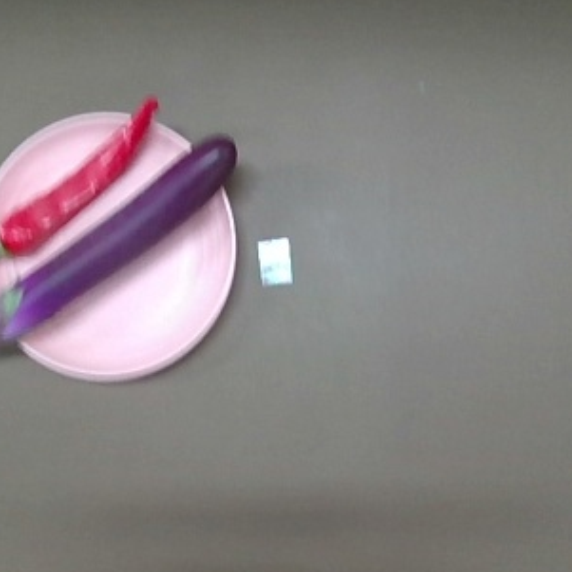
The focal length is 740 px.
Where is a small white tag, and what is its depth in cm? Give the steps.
Pixel: (274, 261)
Endpoints: (273, 238), (276, 285)
Size in the image = √((276 − 273)² + (285 − 238)²) = 47 px
True size ≈ 3.7 cm
Depth = focal length × true size / size in the image = 740 × 3.7 / 47 = 58.3 cm
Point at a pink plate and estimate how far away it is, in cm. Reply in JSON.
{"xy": [171, 291], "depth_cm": 57.5}
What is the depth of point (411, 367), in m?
0.57
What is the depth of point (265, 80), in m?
0.57
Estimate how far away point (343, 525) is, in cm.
57.3
